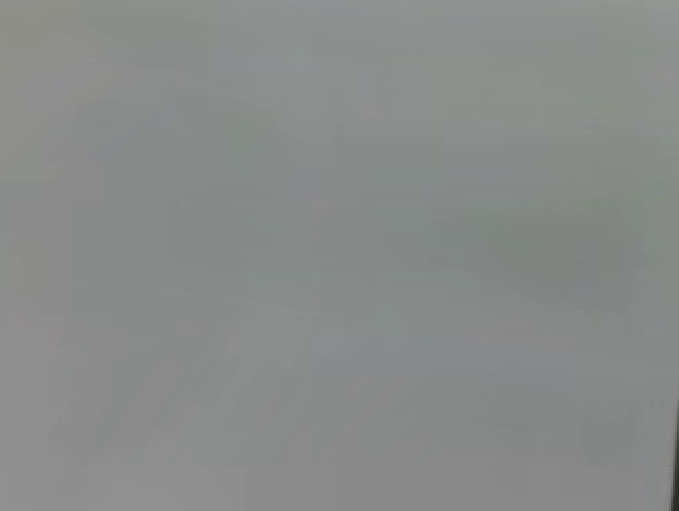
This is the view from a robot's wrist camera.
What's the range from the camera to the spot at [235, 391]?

485 millimeters

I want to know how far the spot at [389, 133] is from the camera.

519 millimeters

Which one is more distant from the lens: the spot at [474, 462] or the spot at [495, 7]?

the spot at [495, 7]

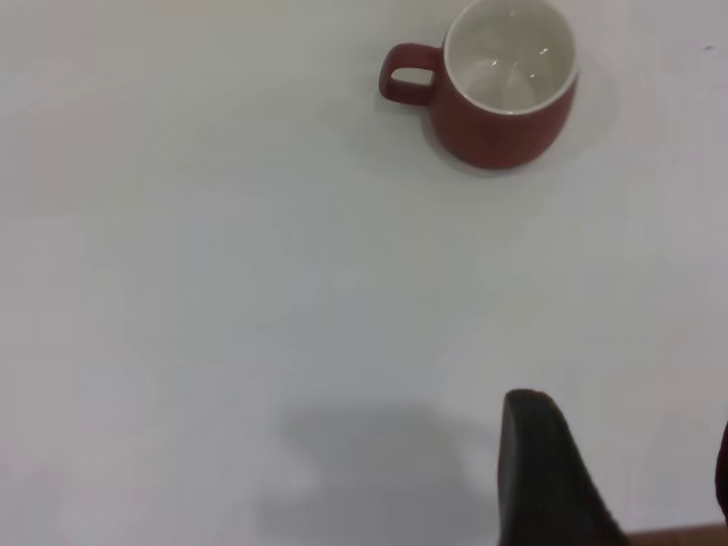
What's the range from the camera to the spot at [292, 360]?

460 millimeters

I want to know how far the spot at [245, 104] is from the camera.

498 millimeters

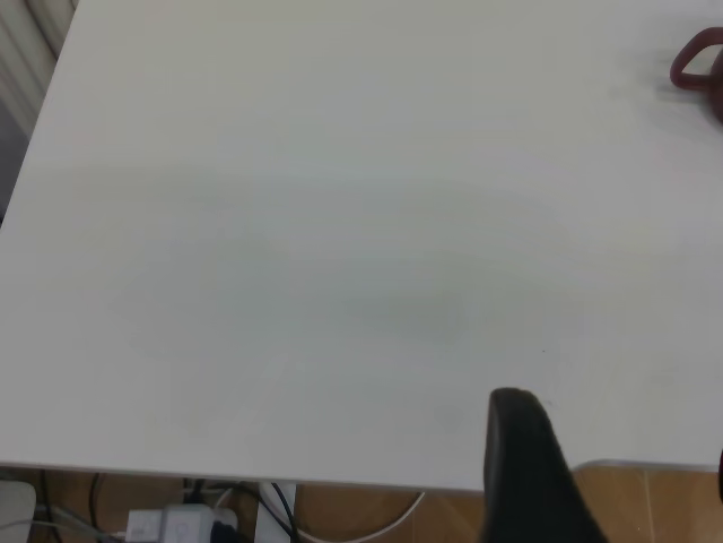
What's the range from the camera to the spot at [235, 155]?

560 millimeters

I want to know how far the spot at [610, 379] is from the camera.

477 millimeters

